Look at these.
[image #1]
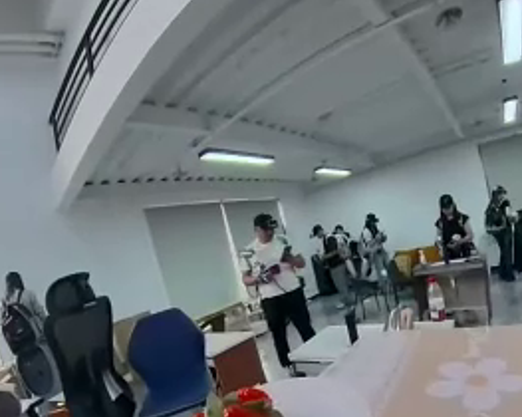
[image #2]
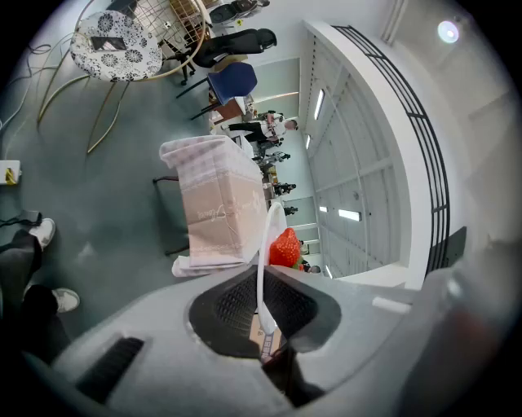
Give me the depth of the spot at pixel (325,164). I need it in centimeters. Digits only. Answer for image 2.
439
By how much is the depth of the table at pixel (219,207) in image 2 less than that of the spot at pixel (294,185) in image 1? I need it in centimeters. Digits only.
567
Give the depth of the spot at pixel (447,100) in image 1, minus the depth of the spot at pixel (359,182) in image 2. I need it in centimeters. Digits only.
185
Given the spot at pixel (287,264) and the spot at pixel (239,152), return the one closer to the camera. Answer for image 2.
spot at pixel (287,264)
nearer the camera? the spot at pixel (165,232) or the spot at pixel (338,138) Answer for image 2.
spot at pixel (165,232)
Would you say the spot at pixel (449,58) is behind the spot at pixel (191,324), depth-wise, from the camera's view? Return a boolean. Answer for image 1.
True
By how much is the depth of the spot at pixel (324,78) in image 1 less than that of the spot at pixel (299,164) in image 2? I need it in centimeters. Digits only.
225
